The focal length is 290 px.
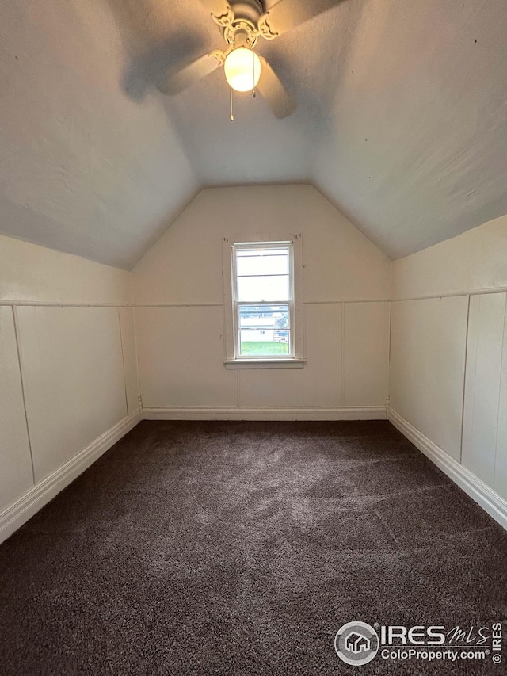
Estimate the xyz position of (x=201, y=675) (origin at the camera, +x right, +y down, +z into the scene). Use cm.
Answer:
(-18, 118, 101)

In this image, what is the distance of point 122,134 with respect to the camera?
1733 millimetres

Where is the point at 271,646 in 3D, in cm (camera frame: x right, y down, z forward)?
(7, 116, 109)

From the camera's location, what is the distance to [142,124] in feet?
5.87

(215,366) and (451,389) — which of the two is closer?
(451,389)

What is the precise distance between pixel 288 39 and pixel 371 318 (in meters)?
2.40

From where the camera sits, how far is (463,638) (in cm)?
111

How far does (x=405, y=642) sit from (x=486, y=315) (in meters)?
1.73

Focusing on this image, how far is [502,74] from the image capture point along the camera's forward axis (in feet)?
3.53

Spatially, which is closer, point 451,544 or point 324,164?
point 451,544

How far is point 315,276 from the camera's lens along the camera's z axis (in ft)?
10.2

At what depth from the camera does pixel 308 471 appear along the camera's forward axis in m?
2.28

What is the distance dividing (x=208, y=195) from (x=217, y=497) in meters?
2.85

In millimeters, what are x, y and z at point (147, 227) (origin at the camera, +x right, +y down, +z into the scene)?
(-1019, -1061, 2787)

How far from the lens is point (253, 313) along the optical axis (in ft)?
10.7

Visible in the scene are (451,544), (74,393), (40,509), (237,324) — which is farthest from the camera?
(237,324)

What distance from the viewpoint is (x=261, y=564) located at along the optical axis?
1.44 m

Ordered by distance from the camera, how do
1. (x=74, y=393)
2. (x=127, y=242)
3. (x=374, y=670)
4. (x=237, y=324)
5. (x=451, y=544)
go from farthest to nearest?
1. (x=237, y=324)
2. (x=127, y=242)
3. (x=74, y=393)
4. (x=451, y=544)
5. (x=374, y=670)

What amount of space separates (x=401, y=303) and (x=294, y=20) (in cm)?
234

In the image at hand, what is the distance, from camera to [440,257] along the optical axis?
2.26 metres

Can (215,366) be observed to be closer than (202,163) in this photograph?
No

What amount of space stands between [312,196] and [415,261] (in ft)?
4.03

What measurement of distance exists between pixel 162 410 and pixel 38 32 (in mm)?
3042
